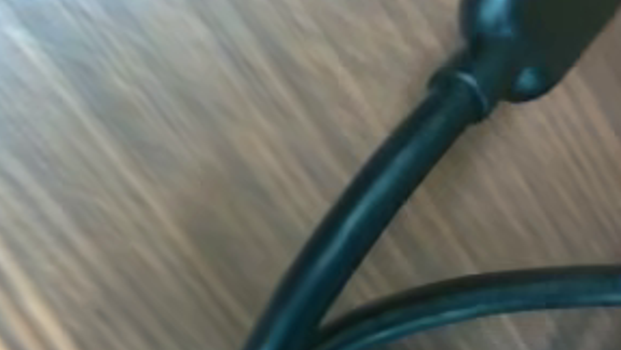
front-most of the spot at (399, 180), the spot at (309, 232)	the spot at (399, 180)
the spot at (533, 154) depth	0.127 meters
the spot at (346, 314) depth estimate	0.118 meters
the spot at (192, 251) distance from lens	0.117 meters
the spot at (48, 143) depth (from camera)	0.109 meters
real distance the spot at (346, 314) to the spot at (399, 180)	0.038 meters
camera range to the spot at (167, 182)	0.114 meters
